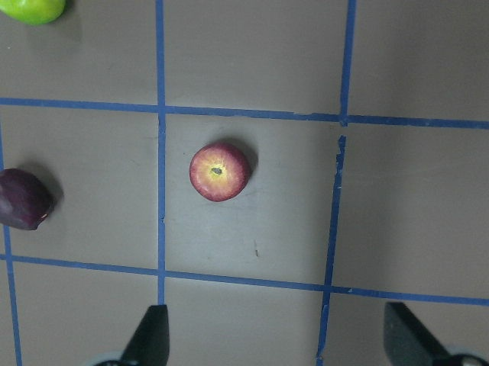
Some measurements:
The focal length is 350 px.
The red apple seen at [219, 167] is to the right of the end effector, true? no
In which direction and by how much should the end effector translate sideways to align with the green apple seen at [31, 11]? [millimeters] left 230 mm
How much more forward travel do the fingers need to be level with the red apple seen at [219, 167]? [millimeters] 214 mm
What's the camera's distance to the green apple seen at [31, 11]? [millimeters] 353 mm
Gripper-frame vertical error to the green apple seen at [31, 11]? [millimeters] up 208 mm
